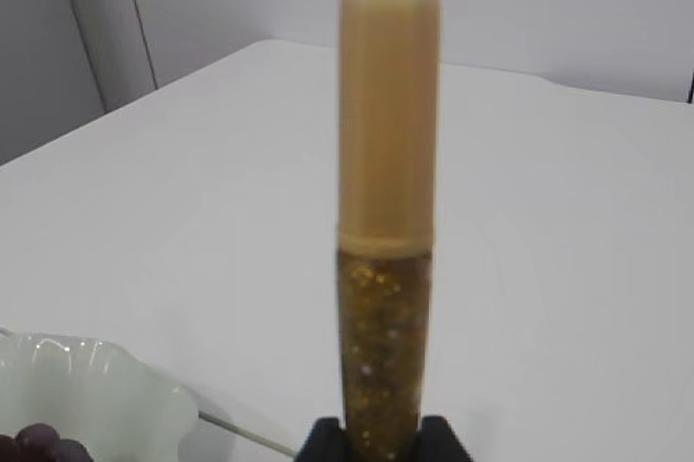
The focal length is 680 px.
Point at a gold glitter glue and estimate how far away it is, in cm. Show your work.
Position in the image: (387, 264)
Endpoints: (339, 322), (428, 325)
Span in the image = √((428 - 339)² + (325 - 322)²) = 89 px
Actual span ≈ 1.3 cm
Depth = focal length · actual span / span in the image = 680 · 1.3 / 89 = 9.9 cm
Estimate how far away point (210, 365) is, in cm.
42.7
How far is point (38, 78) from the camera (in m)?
1.006
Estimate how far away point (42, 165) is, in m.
0.672
